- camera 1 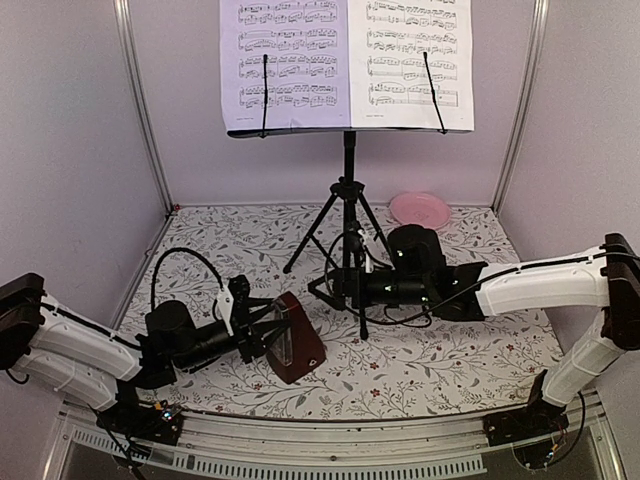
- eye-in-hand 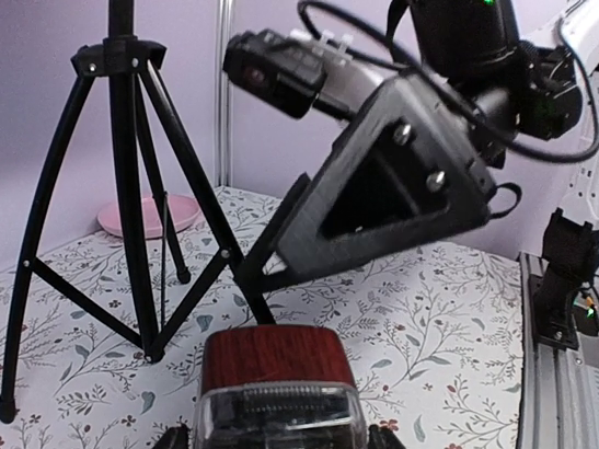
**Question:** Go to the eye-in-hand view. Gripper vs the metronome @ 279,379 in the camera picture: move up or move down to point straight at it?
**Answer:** up

